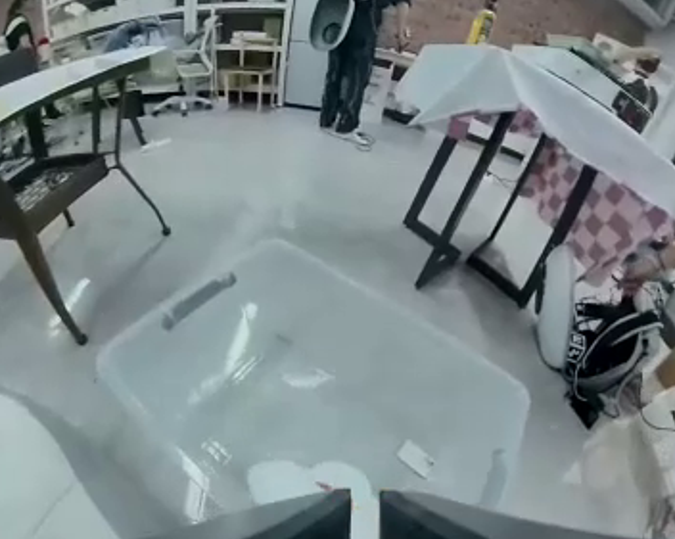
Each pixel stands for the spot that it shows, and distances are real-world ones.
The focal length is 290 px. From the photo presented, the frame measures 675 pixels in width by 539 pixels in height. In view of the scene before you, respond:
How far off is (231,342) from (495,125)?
35.12 inches

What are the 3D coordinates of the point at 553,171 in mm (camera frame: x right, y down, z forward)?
(974, -511, 1173)

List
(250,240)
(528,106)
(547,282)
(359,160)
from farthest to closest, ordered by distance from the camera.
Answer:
(359,160), (250,240), (547,282), (528,106)

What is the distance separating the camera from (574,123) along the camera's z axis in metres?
0.503

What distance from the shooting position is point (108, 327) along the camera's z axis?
0.753m

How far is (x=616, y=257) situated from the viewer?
76.5cm

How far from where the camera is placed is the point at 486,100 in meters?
0.529

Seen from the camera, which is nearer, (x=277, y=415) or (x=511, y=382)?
(x=511, y=382)

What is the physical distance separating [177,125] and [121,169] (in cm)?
176.6

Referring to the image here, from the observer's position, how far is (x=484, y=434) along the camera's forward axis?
18.88 inches

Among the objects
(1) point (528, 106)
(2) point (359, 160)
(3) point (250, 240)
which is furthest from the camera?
(2) point (359, 160)

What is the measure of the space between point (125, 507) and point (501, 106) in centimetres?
103.1

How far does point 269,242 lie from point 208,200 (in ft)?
2.895

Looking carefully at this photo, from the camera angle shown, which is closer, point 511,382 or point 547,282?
point 511,382

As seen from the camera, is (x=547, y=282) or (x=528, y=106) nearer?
(x=528, y=106)

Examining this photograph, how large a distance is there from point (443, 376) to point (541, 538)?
0.540m

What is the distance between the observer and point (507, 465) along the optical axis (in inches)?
13.10

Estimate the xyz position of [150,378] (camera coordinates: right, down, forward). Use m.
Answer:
(-0.347, 0.180, 0.460)

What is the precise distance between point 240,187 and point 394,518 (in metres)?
1.587

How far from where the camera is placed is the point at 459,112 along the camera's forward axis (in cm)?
57.1

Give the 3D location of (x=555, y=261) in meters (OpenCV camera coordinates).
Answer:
(0.669, -0.058, 0.779)

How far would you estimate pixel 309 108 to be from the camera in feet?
10.257

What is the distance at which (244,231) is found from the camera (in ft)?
3.880
